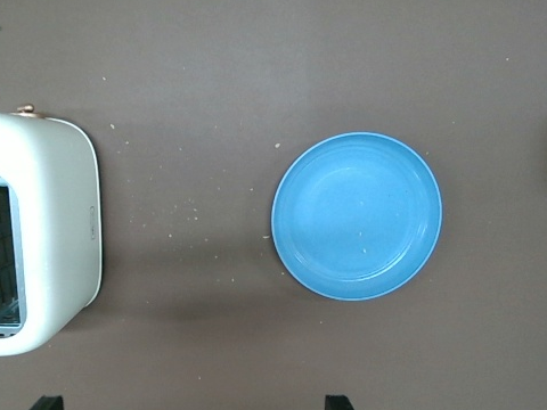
<question>A hand reaching in from which edge of the photo is more likely to knock the white toaster, right or left?</question>
<answer>Left.</answer>
<question>If you counted objects on each side of the photo's vertical midline, which side's count, left or right, would include the white toaster?</question>
<answer>Left.</answer>
<question>Should the camera pan right to bring the blue plate at (358, 205) to the centre of the shot?</question>
<answer>Yes.</answer>
